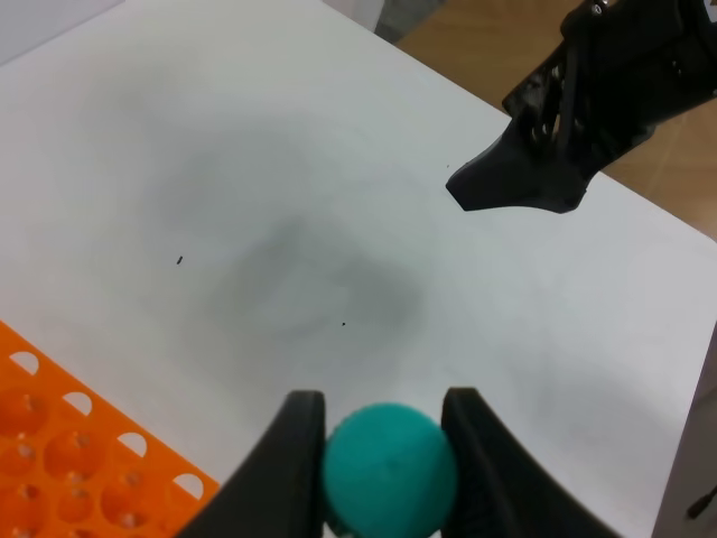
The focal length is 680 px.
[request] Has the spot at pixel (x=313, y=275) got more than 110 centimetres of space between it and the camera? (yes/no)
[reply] no
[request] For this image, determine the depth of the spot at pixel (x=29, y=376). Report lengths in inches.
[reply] 13.9 inches
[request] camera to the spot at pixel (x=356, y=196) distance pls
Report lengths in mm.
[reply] 501 millimetres
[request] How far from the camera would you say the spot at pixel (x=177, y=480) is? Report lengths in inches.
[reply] 13.9 inches
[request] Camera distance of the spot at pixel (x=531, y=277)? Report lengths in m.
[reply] 0.484 metres
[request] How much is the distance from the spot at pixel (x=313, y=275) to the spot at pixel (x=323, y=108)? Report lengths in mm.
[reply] 164 millimetres
